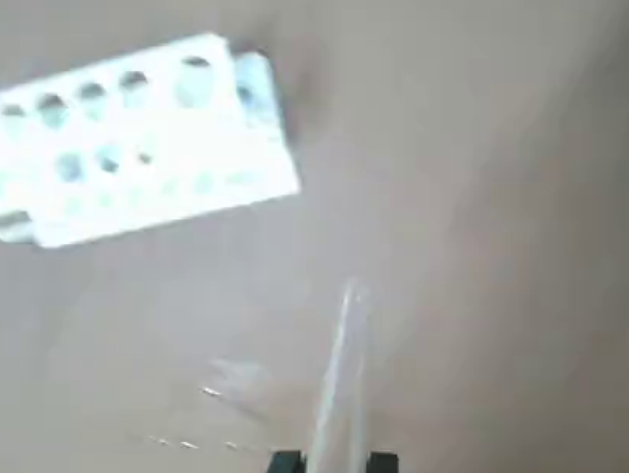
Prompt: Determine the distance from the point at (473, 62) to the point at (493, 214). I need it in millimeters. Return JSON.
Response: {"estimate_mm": 106}

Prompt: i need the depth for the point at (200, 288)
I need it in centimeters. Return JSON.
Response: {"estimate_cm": 48.9}

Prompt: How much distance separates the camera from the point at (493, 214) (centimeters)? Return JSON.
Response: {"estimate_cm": 42.9}

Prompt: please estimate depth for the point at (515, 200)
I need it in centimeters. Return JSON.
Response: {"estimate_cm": 42.4}

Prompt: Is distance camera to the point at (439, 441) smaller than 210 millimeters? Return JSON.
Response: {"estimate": false}

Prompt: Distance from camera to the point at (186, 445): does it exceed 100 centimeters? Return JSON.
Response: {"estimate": false}

